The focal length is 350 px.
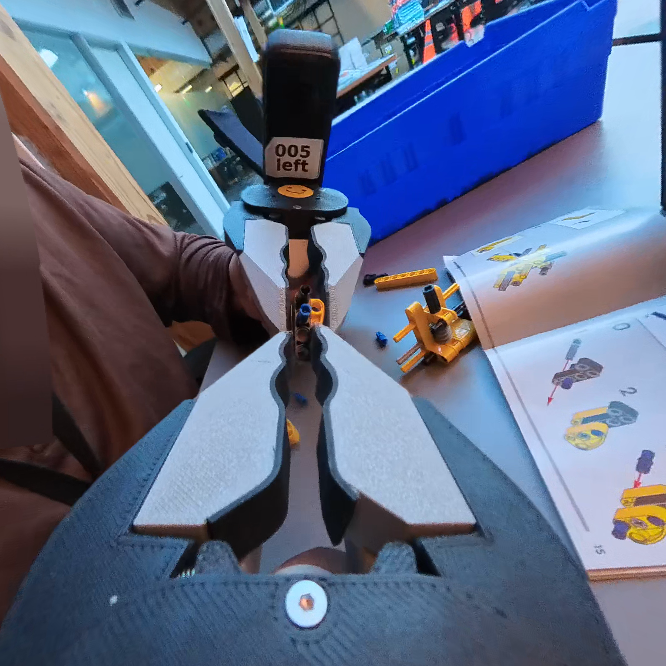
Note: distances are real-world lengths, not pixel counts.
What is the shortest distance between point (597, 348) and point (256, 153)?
1.348m

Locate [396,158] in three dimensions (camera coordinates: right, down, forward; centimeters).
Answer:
(5.8, -16.6, 36.1)

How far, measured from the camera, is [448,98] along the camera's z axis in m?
0.342

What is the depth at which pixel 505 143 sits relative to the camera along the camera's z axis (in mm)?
377

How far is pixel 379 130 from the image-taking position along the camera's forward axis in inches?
13.48

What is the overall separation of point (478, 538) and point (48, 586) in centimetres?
7.2

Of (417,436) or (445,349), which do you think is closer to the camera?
(417,436)

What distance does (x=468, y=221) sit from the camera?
0.354 meters

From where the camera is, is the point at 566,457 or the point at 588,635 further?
the point at 566,457

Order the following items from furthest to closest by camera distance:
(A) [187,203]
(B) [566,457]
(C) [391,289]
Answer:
(A) [187,203], (C) [391,289], (B) [566,457]

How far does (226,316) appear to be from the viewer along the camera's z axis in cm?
35.8

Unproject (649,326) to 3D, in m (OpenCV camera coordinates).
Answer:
(0.148, -0.001, 0.180)

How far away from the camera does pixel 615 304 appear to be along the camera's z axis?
0.200 metres

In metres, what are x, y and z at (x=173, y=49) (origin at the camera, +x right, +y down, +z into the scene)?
(-2.199, -3.797, 4.943)

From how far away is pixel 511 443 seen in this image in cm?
16.8

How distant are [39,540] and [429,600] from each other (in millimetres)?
273

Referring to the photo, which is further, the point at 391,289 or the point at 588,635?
the point at 391,289

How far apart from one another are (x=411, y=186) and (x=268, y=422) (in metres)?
0.354

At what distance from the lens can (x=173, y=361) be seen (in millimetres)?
354

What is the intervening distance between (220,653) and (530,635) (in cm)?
4.1

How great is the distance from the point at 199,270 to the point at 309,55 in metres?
0.236

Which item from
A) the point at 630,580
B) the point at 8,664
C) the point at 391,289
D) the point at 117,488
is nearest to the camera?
the point at 8,664

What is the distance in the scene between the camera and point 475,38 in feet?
14.872
